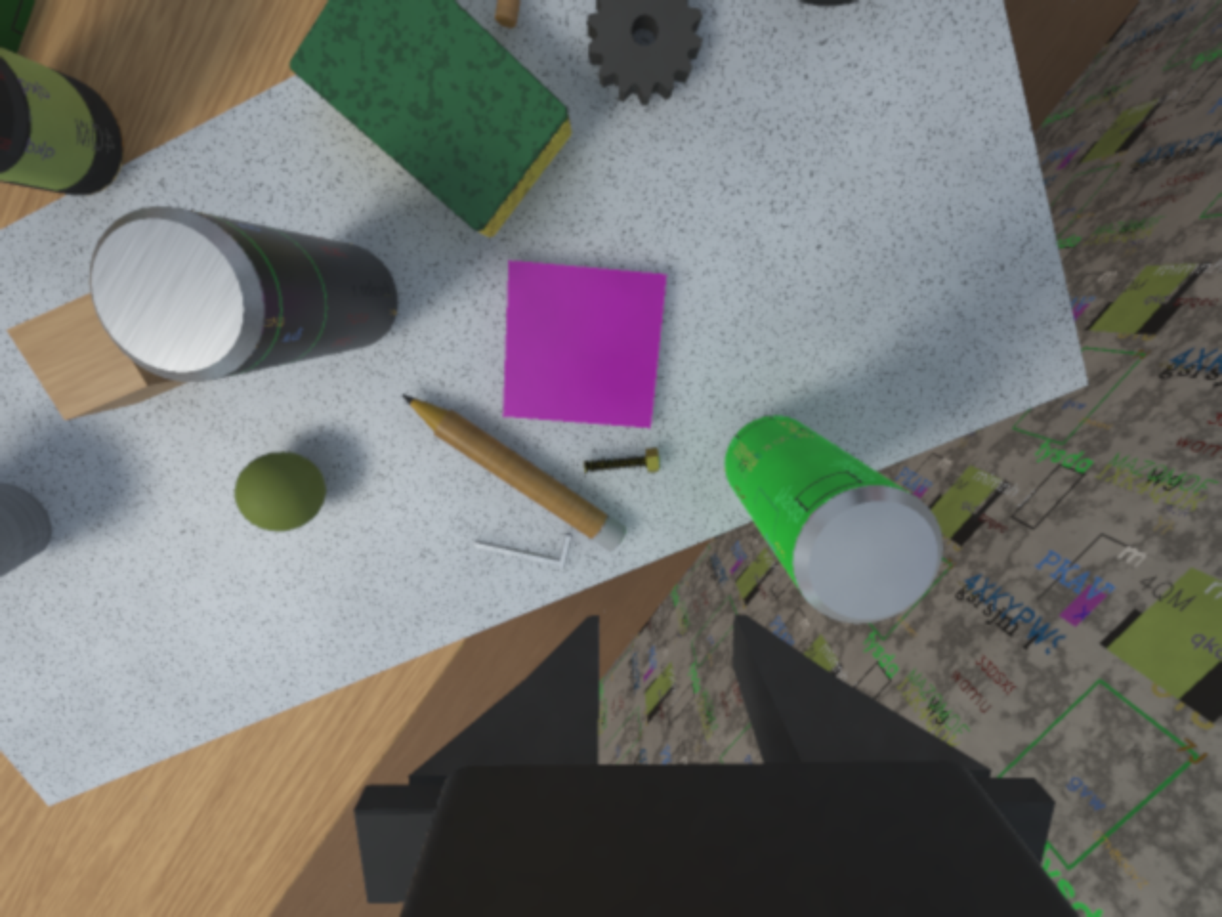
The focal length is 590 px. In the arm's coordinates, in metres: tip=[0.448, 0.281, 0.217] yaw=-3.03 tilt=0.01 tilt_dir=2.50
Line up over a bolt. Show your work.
Bolt: pixel (627, 463)
Going straight down, the gripper lands at: (634, 461)
Gap right in the image ≈ -0.004 m
Gap up in the image ≈ -0.002 m
Image right, in the arm's axes = (cos(yaw), sin(yaw)) = (cos(-3.03), sin(-3.03)) = (-0.994, -0.111)
Image up, in the arm's axes = (-sin(yaw), cos(yaw)) = (0.111, -0.994)
Move = gap right * image right + gap up * image up = -0.004 * (-0.994, -0.111) + (-0.002) * (0.111, -0.994) = (0.004, 0.002) m
Target = tip + move = (0.448, 0.281) + (0.004, 0.002) = (0.452, 0.283) m
Distance to move = sqrt(0.004^2 + 0.002^2) = 0.004 m
Lined up before the move (within 0.02 m)? 0.004 < 0.02, so yes
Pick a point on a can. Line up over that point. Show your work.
Can: pixel (833, 520)
Going straight down, the gripper lands at: (634, 461)
Gap right in the image ≈ 0.062 m
Gap up in the image ≈ 0.013 m, after correcting for the viewing angle (in raw pixels, the point is below the landing spot)
Image right, in the arm's axes = (cos(yaw), sin(yaw)) = (cos(-3.03), sin(-3.03)) = (-0.994, -0.111)
Image up, in the arm's axes = (-sin(yaw), cos(yaw)) = (0.111, -0.994)
Move = gap right * image right + gap up * image up = 0.062 * (-0.994, -0.111) + 0.013 * (0.111, -0.994) = (-0.060, -0.020) m
Target = tip + move = (0.448, 0.281) + (-0.060, -0.020) = (0.388, 0.261) m
Distance to move = sqrt((-0.060)^2 + (-0.020)^2) = 0.063 m
Lined up before the move (within 0.02 m)? 0.063 >= 0.02, so no
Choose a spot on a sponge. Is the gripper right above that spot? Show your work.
Sponge: pixel (436, 100)
Going straight down, the gripper lands at: (634, 461)
Gap right in the image ≈ -0.087 m
Gap up in the image ≈ 0.170 m
Image right, in the arm's axes = (cos(yaw), sin(yaw)) = (cos(-3.03), sin(-3.03)) = (-0.994, -0.111)
Image up, in the arm's axes = (-sin(yaw), cos(yaw)) = (0.111, -0.994)
Move = gap right * image right + gap up * image up = -0.087 * (-0.994, -0.111) + 0.170 * (0.111, -0.994) = (0.105, -0.159) m
Target = tip + move = (0.448, 0.281) + (0.105, -0.159) = (0.553, 0.122) m
Distance to move = sqrt(0.105^2 + (-0.159)^2) = 0.191 m
Lined up (within 0.02 m)? 0.191 >= 0.02, so no
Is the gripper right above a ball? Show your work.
Ball: pixel (279, 491)
Going straight down, the gripper lands at: (634, 461)
Gap right in the image ≈ -0.179 m
Gap up in the image ≈ -0.005 m
Image right, in the arm's axes = (cos(yaw), sin(yaw)) = (cos(-3.03), sin(-3.03)) = (-0.994, -0.111)
Image up, in the arm's axes = (-sin(yaw), cos(yaw)) = (0.111, -0.994)
Move = gap right * image right + gap up * image up = -0.179 * (-0.994, -0.111) + (-0.005) * (0.111, -0.994) = (0.177, 0.025) m
Target = tip + move = (0.448, 0.281) + (0.177, 0.025) = (0.625, 0.306) m
Distance to move = sqrt(0.177^2 + 0.025^2) = 0.179 m
Lined up (within 0.02 m)? 0.179 >= 0.02, so no
